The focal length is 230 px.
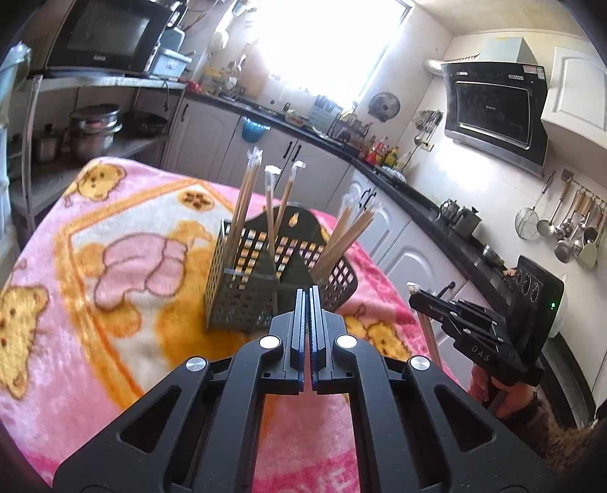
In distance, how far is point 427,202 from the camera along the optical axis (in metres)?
1.259

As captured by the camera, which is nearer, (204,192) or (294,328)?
(294,328)

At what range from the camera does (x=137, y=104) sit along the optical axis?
109.2 cm

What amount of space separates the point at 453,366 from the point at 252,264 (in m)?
0.667

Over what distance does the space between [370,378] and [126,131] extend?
58.90 inches

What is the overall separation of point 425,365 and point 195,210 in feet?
1.623

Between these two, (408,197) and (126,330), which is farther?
(408,197)

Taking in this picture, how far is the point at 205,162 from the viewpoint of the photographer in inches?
56.50

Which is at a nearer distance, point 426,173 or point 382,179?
point 382,179

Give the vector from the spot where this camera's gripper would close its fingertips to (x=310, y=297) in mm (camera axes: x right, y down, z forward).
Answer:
(4, -8, -18)

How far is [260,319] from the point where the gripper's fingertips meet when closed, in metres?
0.175

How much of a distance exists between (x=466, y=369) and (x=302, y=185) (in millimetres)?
1463

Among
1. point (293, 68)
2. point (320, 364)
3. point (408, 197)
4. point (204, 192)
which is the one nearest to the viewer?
point (320, 364)

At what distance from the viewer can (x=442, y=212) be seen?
3.760ft

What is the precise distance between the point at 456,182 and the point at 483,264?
2.873ft

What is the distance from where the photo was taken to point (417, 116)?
1821mm

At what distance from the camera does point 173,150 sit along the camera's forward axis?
133.6cm

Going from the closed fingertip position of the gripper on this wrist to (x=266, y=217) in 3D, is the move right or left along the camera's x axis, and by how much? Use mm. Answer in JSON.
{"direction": "left", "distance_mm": 43}

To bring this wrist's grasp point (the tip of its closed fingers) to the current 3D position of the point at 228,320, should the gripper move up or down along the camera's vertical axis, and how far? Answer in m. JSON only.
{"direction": "down", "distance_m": 0.062}

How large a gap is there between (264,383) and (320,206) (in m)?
1.706

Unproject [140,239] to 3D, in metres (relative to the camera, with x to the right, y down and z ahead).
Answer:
(-0.267, -0.005, 0.319)

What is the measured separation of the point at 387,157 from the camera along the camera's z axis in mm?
1820

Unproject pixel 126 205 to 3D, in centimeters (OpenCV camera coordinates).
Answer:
(-34.4, -7.2, 35.8)

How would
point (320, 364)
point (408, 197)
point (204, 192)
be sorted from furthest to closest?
point (408, 197), point (204, 192), point (320, 364)

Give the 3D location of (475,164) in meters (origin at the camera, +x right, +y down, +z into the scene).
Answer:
(1.134, -0.511, 1.162)

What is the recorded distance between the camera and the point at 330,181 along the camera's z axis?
5.370 ft

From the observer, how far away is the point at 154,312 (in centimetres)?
24.0
